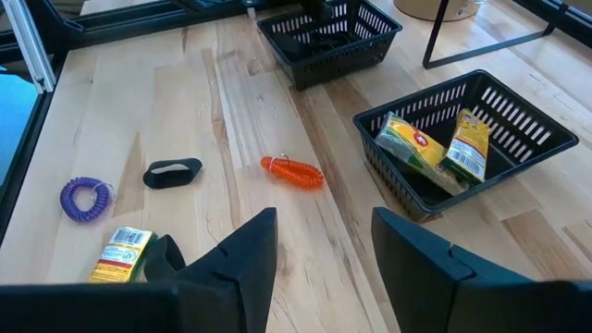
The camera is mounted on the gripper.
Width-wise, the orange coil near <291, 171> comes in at 2.4 cm.
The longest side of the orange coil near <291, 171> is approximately 6.8 cm.
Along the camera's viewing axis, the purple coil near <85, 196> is 30.9 cm out.
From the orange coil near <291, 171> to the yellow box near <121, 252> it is 16.5 cm.
